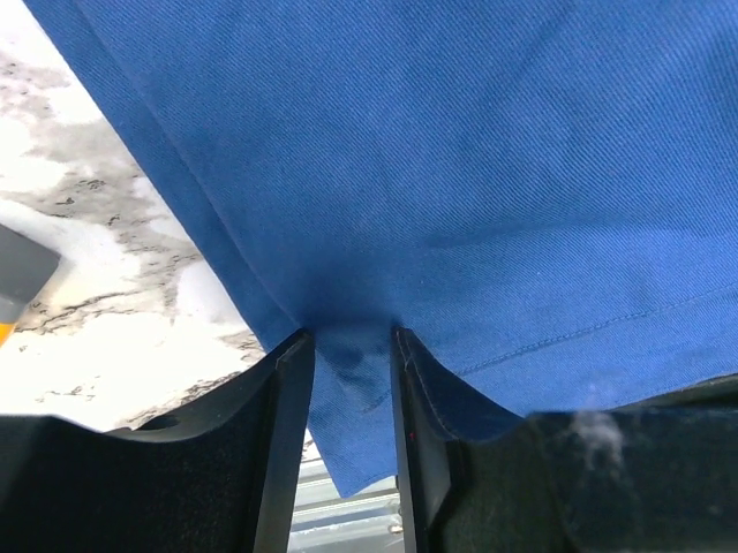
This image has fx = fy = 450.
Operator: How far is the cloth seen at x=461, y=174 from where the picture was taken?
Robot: 108 millimeters
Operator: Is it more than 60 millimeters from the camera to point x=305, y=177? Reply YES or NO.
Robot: YES
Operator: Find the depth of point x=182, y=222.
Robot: 124 millimeters
